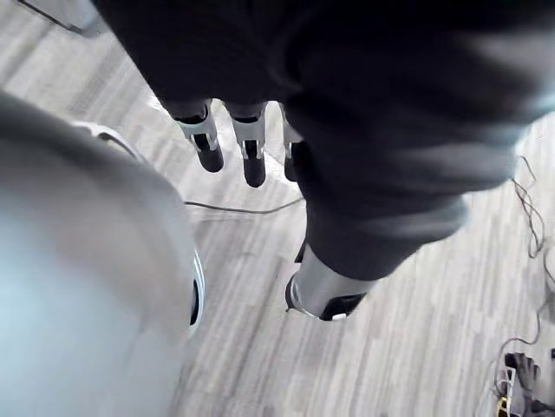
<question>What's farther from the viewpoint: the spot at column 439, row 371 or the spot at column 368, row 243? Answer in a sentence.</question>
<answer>Of the spot at column 439, row 371 and the spot at column 368, row 243, the camera is farther from the spot at column 439, row 371.</answer>
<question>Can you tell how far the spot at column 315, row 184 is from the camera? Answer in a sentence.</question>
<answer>The distance from the camera to the spot at column 315, row 184 is 6.5 centimetres.</answer>
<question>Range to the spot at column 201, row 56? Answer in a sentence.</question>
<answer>The z-distance from the camera to the spot at column 201, row 56 is 5.8 centimetres.</answer>
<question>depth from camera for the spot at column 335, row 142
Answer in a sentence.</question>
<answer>The spot at column 335, row 142 lies at roughly 5.3 centimetres from the camera.</answer>
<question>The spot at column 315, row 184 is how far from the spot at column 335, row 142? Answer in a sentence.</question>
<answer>From the spot at column 335, row 142 to the spot at column 315, row 184 it is 1.5 centimetres.</answer>
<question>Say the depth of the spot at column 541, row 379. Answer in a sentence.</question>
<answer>The distance between the lens and the spot at column 541, row 379 is 126.3 centimetres.</answer>
